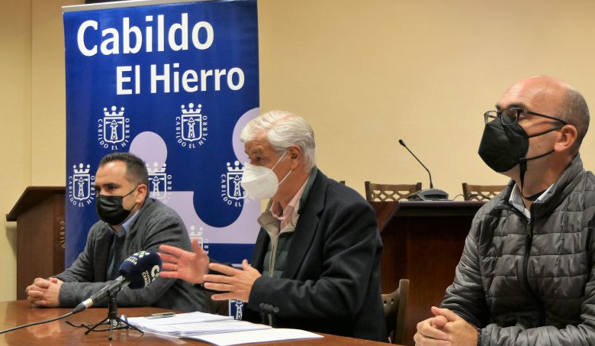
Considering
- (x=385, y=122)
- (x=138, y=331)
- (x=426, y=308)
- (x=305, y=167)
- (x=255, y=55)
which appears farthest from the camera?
(x=385, y=122)

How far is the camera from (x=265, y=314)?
2.59 metres

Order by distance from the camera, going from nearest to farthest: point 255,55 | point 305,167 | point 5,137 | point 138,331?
point 138,331, point 305,167, point 255,55, point 5,137

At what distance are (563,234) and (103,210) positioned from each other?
1.90m

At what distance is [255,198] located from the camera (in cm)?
295

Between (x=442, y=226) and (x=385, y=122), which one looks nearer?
(x=442, y=226)

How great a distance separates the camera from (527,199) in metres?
1.98

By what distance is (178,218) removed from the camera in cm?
310

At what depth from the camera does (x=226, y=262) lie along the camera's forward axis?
141 inches

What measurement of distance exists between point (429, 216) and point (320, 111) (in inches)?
94.8

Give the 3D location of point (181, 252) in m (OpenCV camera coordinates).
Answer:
(-0.36, 0.24, 2.52)

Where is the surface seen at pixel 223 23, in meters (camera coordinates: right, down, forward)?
(-0.33, -0.66, 3.56)

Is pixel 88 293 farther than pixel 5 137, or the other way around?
pixel 5 137

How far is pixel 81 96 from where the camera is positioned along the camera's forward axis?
3781 mm

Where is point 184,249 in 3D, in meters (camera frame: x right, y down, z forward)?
(-0.42, 0.29, 3.08)

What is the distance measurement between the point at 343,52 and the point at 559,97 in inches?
206

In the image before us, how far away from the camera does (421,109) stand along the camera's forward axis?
738cm

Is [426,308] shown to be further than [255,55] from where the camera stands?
Yes

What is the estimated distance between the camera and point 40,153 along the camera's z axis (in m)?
6.13

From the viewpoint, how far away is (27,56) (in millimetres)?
6157

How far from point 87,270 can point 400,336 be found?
1.36m

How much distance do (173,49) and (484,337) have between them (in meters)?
2.38

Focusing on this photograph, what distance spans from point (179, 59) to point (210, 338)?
186cm
